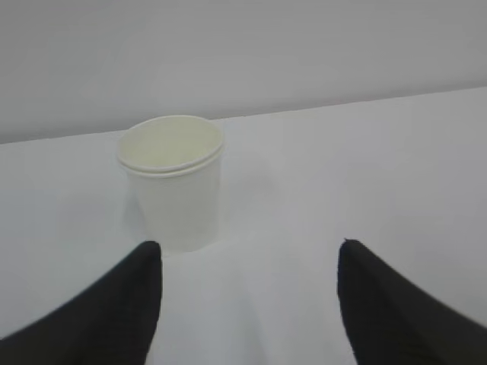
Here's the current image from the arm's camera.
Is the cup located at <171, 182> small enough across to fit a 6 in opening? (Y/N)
Y
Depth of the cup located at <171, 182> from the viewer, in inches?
The depth is 9.2 in.
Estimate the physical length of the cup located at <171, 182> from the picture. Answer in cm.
Around 10.2 cm long.
